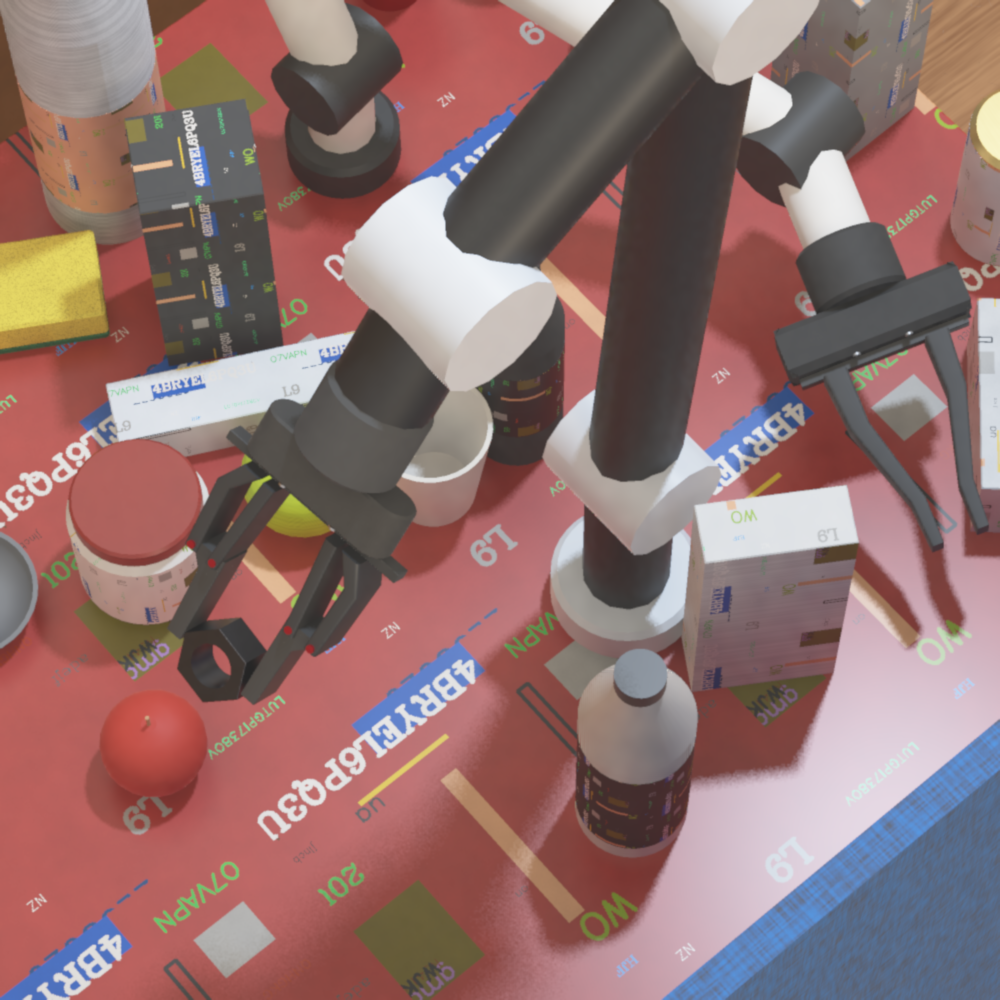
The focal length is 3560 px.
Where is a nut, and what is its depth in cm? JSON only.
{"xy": [205, 666], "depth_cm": 185.0}
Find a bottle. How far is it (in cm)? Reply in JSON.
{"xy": [634, 755], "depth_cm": 201.5}
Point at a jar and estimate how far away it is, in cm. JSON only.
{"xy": [135, 528], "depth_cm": 214.0}
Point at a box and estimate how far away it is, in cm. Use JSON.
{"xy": [768, 587], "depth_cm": 206.8}
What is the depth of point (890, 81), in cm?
231.3
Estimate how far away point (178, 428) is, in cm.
223.4
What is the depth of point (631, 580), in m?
2.14
